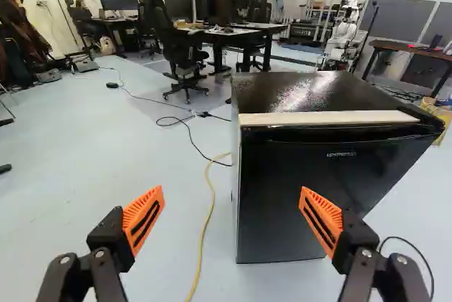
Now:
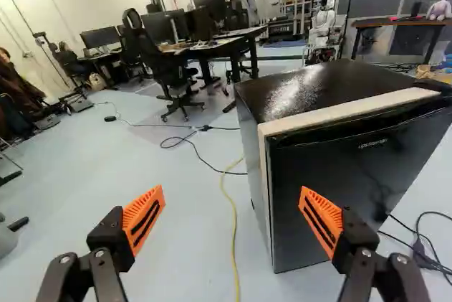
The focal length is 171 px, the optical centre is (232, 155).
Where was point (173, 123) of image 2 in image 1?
[174, 102]
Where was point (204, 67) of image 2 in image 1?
[216, 54]
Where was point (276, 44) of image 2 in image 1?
[294, 46]
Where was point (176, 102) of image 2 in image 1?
[181, 83]
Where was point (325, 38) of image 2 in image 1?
[341, 50]
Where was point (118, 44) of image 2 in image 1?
[135, 12]
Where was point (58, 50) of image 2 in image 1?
[73, 5]
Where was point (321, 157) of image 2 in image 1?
[292, 157]
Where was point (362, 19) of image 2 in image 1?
[381, 40]
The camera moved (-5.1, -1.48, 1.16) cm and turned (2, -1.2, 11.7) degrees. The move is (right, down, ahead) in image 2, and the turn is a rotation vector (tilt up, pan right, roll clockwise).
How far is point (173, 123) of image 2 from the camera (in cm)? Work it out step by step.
In image 1: (174, 102)
Lens distortion: small
Without the rotation = (174, 102) rotated by (-2, 1.2, -11.7) degrees = (170, 121)
Shift in x = 170 - 173 = -3 px, too small to triangulate
Depth ≈ 229.8 cm
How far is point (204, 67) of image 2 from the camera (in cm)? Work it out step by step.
In image 1: (216, 54)
Lens distortion: small
Without the rotation = (216, 54) rotated by (-2, 1.2, -11.7) degrees = (201, 67)
Shift in x = 201 - 204 = -3 px, too small to triangulate
Depth ≈ 324.1 cm
